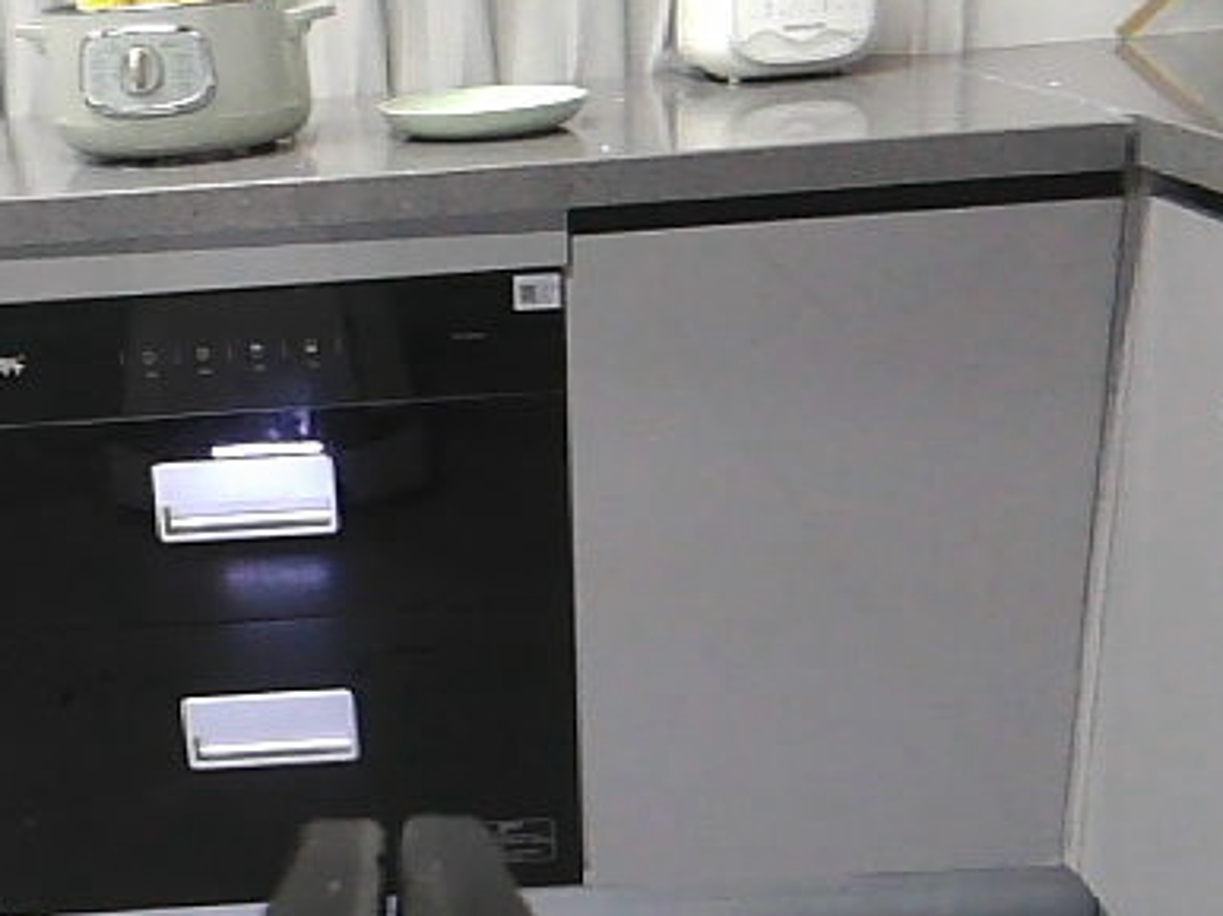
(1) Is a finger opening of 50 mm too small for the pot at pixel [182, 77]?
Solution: yes
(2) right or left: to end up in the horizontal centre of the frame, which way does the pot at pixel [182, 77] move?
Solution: right
